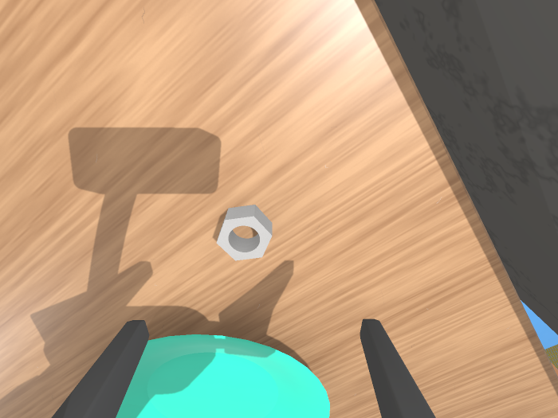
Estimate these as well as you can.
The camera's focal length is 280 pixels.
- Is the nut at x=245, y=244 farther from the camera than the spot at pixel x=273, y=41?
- Yes.
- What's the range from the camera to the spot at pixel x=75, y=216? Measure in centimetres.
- Roughly 19.4 cm.
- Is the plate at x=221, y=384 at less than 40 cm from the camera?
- Yes.
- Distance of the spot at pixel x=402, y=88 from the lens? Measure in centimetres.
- Roughly 16.0 cm.
